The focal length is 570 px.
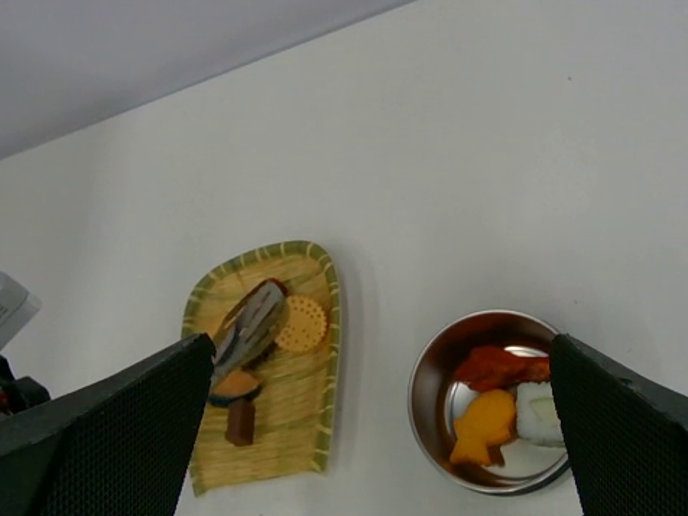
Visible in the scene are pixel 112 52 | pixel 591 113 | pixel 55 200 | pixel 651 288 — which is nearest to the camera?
pixel 651 288

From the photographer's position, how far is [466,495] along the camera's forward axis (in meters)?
0.40

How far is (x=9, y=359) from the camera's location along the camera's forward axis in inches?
28.08

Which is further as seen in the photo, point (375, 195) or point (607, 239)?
point (375, 195)

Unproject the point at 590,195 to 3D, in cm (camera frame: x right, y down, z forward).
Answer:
(20.2, -5.1, 44.9)

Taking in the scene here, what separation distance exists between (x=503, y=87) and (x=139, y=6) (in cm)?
45.0

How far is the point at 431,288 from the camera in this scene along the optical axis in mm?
483

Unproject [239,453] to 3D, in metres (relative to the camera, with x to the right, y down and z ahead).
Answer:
(-0.086, 0.162, 0.476)

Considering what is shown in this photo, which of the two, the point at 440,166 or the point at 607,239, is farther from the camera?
the point at 440,166

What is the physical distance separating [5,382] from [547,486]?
0.34 m

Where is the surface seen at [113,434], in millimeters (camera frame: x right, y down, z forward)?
(-39, 30, 99)

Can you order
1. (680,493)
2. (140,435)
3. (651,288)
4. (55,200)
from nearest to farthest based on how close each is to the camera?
(680,493) < (140,435) < (651,288) < (55,200)

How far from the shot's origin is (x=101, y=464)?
0.10 m

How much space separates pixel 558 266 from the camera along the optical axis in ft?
1.44

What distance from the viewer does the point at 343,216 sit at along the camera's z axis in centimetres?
56.2

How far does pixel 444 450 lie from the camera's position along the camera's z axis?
391 millimetres

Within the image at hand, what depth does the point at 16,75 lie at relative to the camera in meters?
0.80

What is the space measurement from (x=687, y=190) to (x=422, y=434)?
0.27 metres

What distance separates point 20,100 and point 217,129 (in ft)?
1.11

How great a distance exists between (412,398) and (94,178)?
23.26 inches

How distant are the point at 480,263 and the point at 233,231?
11.05 inches

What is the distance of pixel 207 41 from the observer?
741 mm

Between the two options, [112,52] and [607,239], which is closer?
[607,239]
